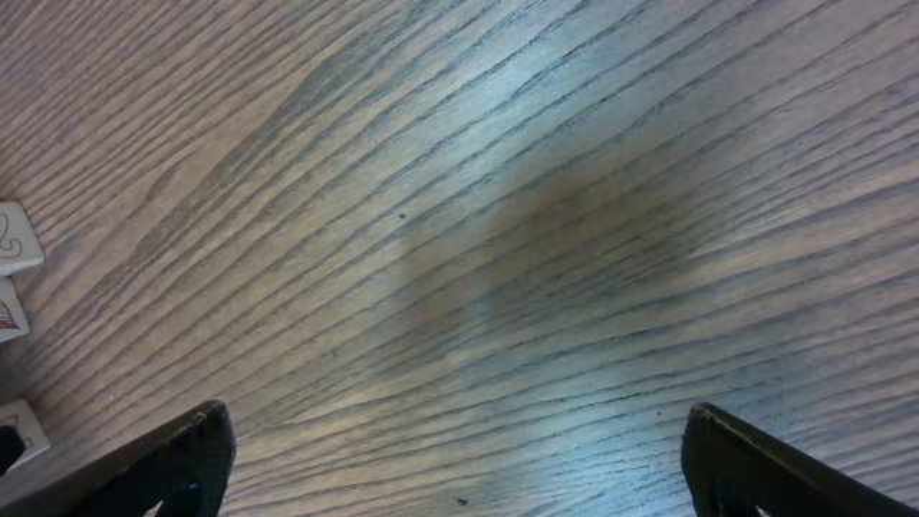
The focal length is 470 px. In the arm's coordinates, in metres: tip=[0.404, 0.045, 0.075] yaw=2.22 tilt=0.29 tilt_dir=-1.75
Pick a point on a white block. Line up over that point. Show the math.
White block: pixel (26, 424)
Going straight down, the gripper lands at: (499, 304)
Error right in the picture ≈ -0.246 m
Error up in the picture ≈ -0.084 m
Picture right, in the arm's axes = (cos(yaw), sin(yaw)) = (cos(2.22), sin(2.22)) = (-0.605, 0.797)
Picture up, in the arm's axes = (-sin(yaw), cos(yaw)) = (-0.797, -0.605)
Move = error right × picture right + error up × picture up = -0.246 × (-0.605, 0.797) + (-0.084) × (-0.797, -0.605) = (0.216, -0.145) m
New position = tip + move = (0.404, 0.045) + (0.216, -0.145) = (0.620, -0.100) m
Length of the move = √(0.216² + (-0.145)²) = 0.260 m
Already lined up (within 0.02 m)? 0.260 ≥ 0.02, so no
